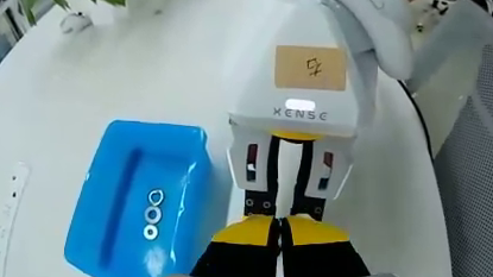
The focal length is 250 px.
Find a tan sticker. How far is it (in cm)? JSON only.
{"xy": [303, 67], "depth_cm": 8.9}
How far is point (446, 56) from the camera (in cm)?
29.4
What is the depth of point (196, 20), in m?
0.466
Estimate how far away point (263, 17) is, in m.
0.097
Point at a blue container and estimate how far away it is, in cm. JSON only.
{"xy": [143, 158], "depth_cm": 26.2}
